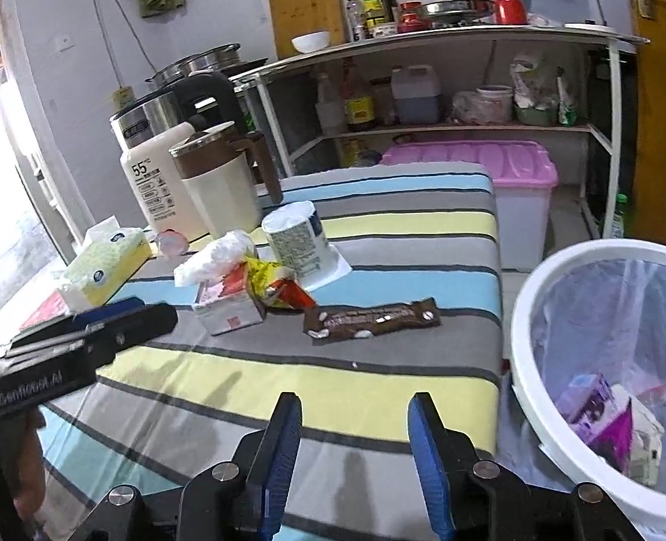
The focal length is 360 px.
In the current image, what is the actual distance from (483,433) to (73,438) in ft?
1.05

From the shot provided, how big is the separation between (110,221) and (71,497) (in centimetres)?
40.6

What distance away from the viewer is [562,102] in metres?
0.88

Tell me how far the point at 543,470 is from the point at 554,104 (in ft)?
3.84

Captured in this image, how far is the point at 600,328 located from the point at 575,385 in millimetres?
59

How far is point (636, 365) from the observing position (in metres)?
0.26

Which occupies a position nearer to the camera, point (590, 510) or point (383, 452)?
point (590, 510)

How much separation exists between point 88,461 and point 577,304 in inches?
16.89

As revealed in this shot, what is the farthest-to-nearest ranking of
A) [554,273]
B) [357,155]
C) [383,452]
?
1. [357,155]
2. [554,273]
3. [383,452]

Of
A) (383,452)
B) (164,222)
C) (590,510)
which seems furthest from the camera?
(164,222)

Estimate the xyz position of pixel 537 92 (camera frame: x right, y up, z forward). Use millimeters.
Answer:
(640, 601, 905)

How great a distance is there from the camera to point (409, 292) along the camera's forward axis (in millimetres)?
265

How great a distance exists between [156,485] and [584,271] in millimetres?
360

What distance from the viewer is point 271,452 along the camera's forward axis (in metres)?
0.09

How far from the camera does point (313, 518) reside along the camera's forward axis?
5.62 inches

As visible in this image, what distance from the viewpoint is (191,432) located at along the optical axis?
0.678 feet

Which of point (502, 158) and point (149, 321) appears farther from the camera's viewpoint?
point (502, 158)

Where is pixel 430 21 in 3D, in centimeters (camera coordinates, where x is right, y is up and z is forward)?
(25.6, 71.4, 79.6)

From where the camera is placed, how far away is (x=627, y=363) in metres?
0.26

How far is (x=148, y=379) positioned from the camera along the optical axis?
0.26 meters

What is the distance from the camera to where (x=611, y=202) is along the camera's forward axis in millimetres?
768

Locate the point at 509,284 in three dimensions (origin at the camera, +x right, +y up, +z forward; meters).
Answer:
(0.528, -0.030, 0.975)
